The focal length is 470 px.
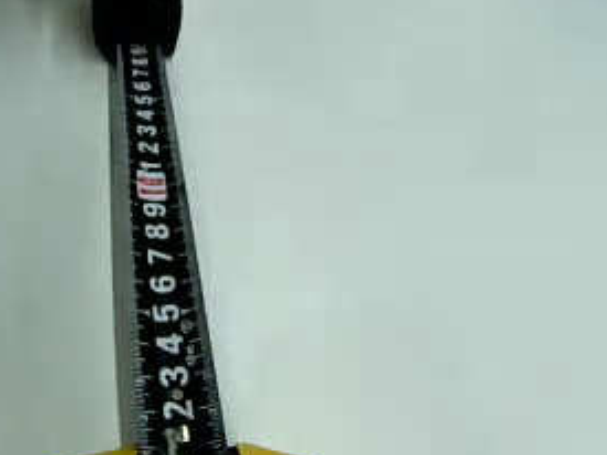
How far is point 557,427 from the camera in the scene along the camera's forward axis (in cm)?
15.8

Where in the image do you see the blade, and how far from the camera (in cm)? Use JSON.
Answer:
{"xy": [151, 255], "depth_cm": 14.9}

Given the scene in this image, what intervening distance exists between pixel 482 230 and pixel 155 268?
140 mm

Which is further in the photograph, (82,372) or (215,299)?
(215,299)

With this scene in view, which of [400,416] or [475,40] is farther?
[475,40]

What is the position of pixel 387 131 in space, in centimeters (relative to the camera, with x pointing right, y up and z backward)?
(4.1, 4.5, -21.8)

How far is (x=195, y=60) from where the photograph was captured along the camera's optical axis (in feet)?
0.728

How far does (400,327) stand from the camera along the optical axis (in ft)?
0.537

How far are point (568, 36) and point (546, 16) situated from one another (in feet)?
0.098

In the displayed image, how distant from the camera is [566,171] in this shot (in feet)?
0.804

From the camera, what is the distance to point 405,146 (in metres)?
0.215

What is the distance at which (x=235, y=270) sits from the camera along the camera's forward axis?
6.26 inches

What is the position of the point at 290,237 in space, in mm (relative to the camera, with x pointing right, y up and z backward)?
(-5, -4, -172)

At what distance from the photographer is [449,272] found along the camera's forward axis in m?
0.183

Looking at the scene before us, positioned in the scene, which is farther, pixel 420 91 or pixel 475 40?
pixel 475 40

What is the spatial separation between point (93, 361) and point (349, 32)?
228mm

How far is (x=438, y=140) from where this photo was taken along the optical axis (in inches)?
8.85

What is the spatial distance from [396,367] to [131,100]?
0.153 m
